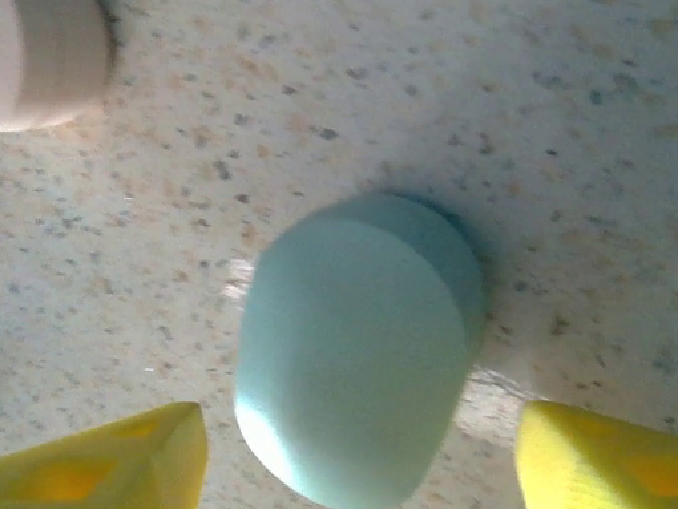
**Question:** quick q: the surface at (192, 15) farther from cam than the mint charging case at (358, 370)? Format: JSON
**Answer:** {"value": true}

**Question:** quick q: the surface at (27, 35) farther from cam than the surface at (609, 3)? Format: JSON
**Answer:** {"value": true}

**Question:** quick q: the surface at (217, 102) farther from cam than the surface at (354, 376)? Format: JSON
**Answer:** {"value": true}

**Question:** depth of the pink case at (5, 24)
(Unit: centimeters) Format: JSON
**Answer:** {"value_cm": 9.7}

**Question:** does the camera sit more than 20 centimetres from the surface at (314, 465)
Format: JSON
**Answer:** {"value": false}

